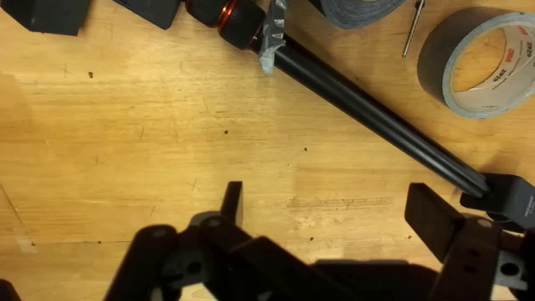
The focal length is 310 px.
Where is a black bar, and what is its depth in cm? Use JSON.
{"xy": [299, 64], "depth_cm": 26.0}
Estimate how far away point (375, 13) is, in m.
0.237
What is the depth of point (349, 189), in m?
0.386
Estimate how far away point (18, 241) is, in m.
0.408
